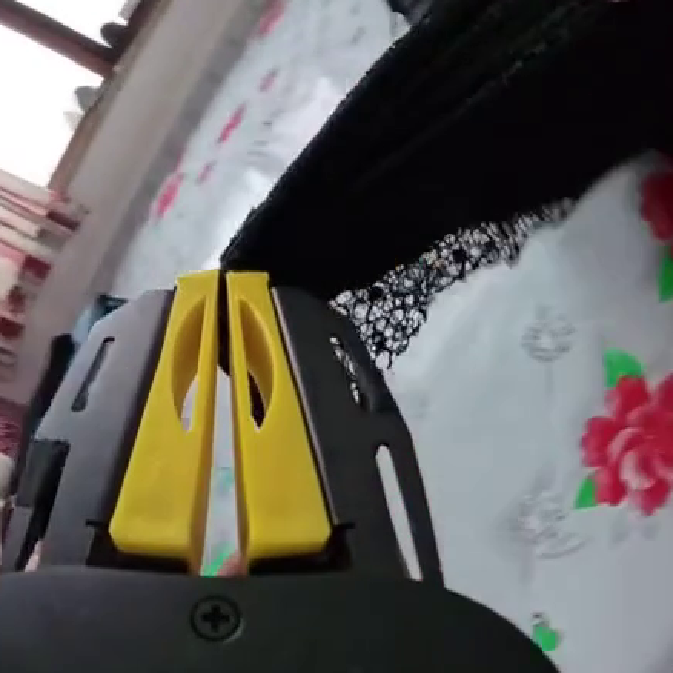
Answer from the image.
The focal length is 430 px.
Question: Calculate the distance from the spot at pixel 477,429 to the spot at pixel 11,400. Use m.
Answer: 2.19 meters

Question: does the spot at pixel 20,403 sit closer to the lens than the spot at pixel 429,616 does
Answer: nope

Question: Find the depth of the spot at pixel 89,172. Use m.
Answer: 1.53 meters

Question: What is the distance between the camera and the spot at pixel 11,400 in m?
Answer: 1.73 meters

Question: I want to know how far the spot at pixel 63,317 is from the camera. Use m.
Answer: 1.71 meters

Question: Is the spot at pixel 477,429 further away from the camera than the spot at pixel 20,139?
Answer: nope

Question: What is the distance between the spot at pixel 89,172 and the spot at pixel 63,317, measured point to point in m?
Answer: 0.68 meters

